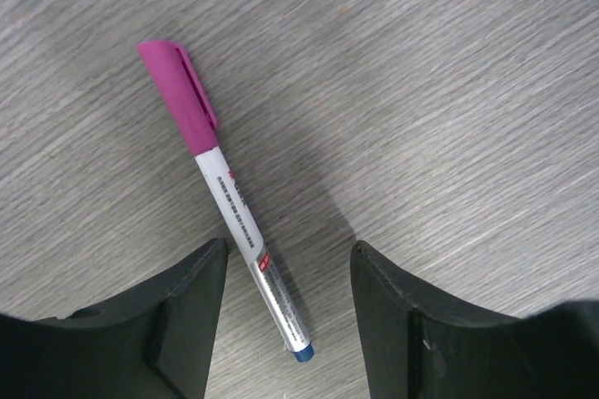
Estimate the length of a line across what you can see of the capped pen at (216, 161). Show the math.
Physical size ≈ 13.9 cm
Edges: (156, 39), (313, 354)
Size in the image = √((313 − 156)² + (354 − 39)²) = 352 px
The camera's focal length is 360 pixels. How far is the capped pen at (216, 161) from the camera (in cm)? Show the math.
Depth = focal length × physical size / size in the image = 360 × 13.9 / 352 = 14.2 cm
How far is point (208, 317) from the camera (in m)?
0.116
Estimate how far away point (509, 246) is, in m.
0.155
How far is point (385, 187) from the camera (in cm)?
14.6
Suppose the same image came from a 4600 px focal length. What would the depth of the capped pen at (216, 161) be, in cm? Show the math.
Depth = focal length × physical size / size in the image = 4600 × 13.9 / 352 = 181.6 cm
